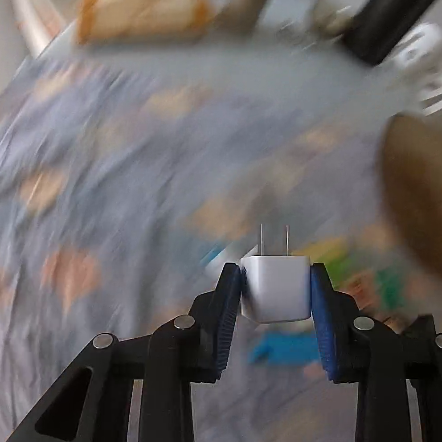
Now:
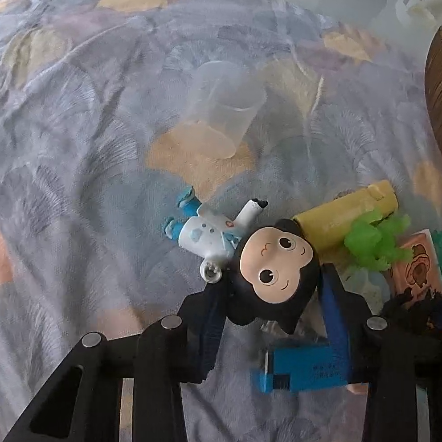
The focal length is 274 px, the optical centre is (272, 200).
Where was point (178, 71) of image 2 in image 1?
[208, 164]
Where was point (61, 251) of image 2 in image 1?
[138, 270]
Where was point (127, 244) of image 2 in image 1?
[180, 269]
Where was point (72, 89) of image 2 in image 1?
[139, 170]
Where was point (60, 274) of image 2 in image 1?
[137, 284]
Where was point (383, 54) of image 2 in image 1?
[351, 139]
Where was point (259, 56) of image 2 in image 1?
[258, 154]
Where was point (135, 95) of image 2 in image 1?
[182, 180]
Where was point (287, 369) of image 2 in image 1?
[273, 346]
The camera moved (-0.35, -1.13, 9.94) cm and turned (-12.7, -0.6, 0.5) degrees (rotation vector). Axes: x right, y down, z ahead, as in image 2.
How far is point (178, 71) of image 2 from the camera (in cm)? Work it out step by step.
In image 1: (208, 164)
Lens distortion: too large to triangulate
Estimated depth ~ 14.6 cm
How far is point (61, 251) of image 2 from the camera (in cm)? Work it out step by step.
In image 1: (138, 270)
Lens distortion: too large to triangulate
Estimated depth ~ 9.7 cm
